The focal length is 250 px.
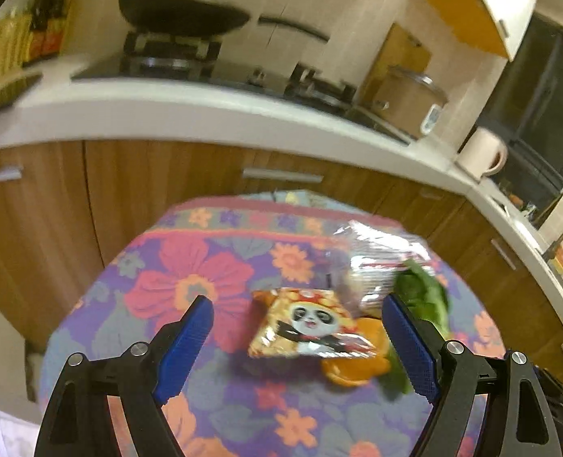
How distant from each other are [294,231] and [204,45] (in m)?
0.47

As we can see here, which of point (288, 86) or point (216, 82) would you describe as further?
point (288, 86)

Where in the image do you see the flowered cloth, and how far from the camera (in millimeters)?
(201,272), 227 millimeters

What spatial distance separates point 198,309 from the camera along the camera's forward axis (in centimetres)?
9.7

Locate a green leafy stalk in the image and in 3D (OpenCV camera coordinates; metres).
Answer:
[424,296], at (0.133, 0.064, 0.199)

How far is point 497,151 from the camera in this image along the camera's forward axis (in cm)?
71.4

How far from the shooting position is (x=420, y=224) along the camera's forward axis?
0.75 meters

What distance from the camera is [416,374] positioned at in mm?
67

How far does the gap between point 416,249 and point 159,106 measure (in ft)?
1.12

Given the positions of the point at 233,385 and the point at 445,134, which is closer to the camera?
the point at 233,385

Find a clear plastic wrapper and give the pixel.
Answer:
(376,256)

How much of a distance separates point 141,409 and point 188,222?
23.8 cm

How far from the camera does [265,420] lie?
14.4 cm

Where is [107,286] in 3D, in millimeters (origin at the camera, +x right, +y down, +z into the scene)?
(-155, 50, 178)

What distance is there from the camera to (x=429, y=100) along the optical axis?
2.220 feet

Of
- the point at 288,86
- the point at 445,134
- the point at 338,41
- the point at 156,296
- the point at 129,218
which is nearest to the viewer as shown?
the point at 156,296

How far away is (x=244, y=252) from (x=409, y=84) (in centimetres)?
82.3

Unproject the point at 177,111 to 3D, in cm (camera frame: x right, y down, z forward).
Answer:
(-11.7, -13.0, 23.8)

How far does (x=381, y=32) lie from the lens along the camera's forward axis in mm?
729

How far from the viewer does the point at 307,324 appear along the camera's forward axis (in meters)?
0.16

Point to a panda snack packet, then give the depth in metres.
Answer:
(307, 327), 0.160 metres
